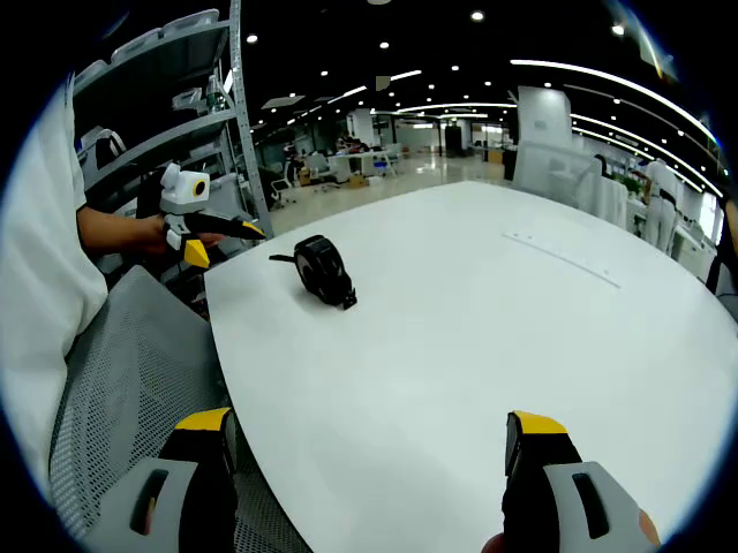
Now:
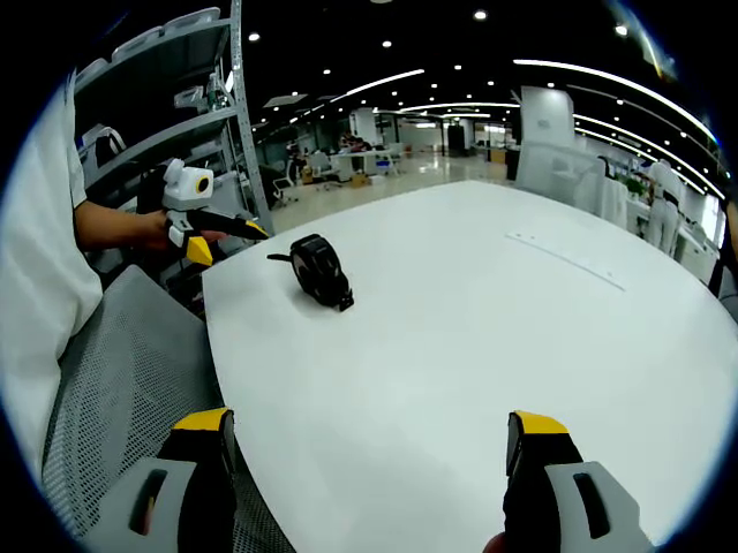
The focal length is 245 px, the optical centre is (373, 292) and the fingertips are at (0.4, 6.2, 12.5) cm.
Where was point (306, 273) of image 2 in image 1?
[310, 273]
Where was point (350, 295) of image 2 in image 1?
[353, 294]
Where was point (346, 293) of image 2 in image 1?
[349, 292]
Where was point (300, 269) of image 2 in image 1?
[304, 269]
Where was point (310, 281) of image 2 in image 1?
[314, 281]
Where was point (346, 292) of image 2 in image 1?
[349, 291]
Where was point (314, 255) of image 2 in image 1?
[318, 255]
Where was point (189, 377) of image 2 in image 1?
[195, 376]
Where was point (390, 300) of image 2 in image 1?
[392, 299]
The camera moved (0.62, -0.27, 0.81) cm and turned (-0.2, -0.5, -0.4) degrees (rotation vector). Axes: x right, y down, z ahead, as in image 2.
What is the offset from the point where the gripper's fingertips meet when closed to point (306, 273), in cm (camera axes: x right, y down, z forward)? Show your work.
Same point in image 1: (310, 273)
Lens distortion: small
With the camera's turn undone = (310, 273) rotated by (0.2, 0.5, 0.4) degrees = (312, 272)
Disparity in x = 312 − 306 = 6 px, too small to triangulate
Depth by eye ≈ 33.6 cm
Right of the camera ≈ -9.5 cm
Down from the camera ≈ -2.6 cm
From the fingertips = (right, down, depth) − fingertips = (-9.5, -2.6, 33.6) − (0.4, 6.2, 12.5) = (-9.9, -8.8, 21.1) cm
Would closing now pinch that exact spot? no
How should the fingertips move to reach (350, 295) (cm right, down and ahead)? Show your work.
Same point in image 1: (353, 294)
Lens distortion: small
With the camera's turn undone = (353, 294) rotated by (0.2, 0.5, 0.4) degrees = (355, 293)
Disparity in x = 355 − 350 = 5 px, too small to triangulate
Depth by eye ≈ 33.7 cm
Right of the camera = (x − centre x) × depth / focal length = (350 − 373) × 33.7 / 245 = -3.2 cm
Down from the camera = (y − centre y) × depth / focal length = (295 − 292) × 33.7 / 245 = 0.4 cm
From the fingertips = (right, down, depth) − fingertips = (-3.2, 0.4, 33.7) − (0.4, 6.2, 12.5) = (-3.6, -5.8, 21.2) cm
Would closing now pinch that exact spot? no
